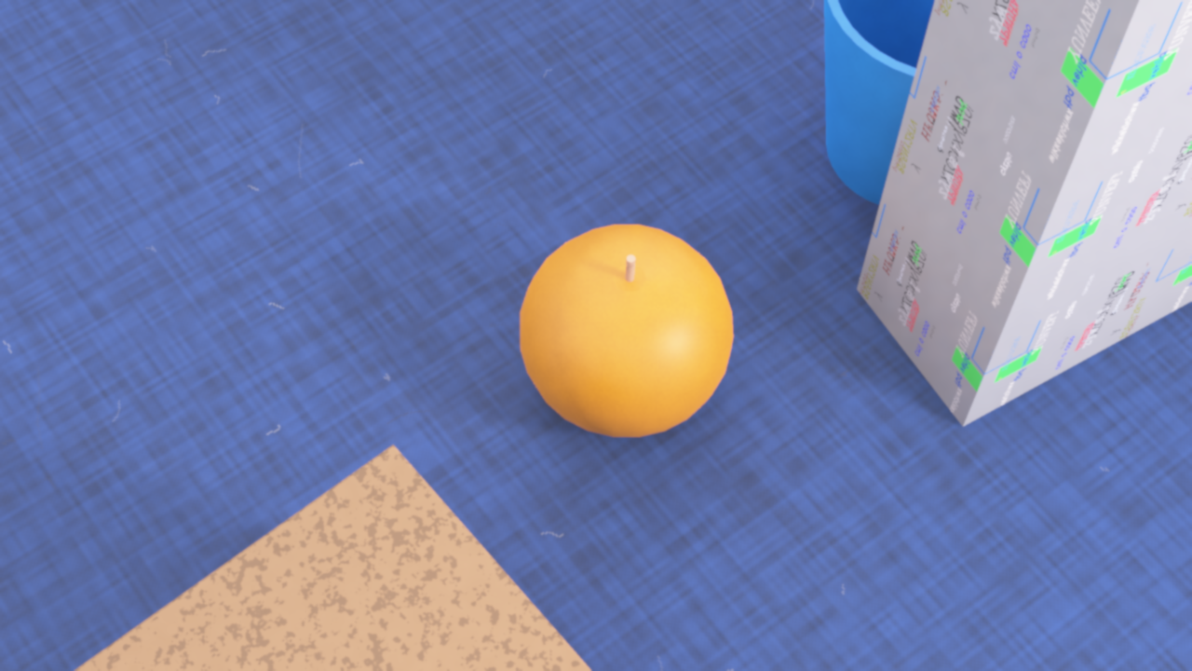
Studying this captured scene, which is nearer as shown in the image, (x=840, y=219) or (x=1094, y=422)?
(x=1094, y=422)

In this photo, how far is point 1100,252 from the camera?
1.656 ft

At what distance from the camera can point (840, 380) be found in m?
0.570

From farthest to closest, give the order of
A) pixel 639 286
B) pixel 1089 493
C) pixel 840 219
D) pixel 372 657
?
pixel 840 219
pixel 1089 493
pixel 639 286
pixel 372 657

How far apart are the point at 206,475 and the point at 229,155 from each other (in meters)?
0.118

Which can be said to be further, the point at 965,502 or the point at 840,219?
the point at 840,219

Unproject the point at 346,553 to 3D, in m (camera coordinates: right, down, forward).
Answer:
(-0.060, 0.053, 0.447)

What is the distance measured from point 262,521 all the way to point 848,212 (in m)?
0.213

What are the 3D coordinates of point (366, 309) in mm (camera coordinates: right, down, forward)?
(-72, -8, 579)

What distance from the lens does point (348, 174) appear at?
606 mm

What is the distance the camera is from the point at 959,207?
503 millimetres

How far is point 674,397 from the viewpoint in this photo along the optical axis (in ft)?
1.715

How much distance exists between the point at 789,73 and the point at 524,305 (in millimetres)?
152

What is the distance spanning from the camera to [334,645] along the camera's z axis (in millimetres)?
435

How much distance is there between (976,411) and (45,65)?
330mm

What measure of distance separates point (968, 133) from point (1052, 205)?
0.110ft

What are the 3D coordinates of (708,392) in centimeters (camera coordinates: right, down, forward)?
(3.3, 1.7, 53.4)

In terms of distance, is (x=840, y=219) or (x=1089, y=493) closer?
(x=1089, y=493)

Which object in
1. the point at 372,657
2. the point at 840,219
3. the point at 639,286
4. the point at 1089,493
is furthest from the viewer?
the point at 840,219

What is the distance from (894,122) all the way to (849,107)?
1.7cm

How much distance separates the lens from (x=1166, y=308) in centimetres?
57.9

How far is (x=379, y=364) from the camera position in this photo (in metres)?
0.569

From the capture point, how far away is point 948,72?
47.7 centimetres
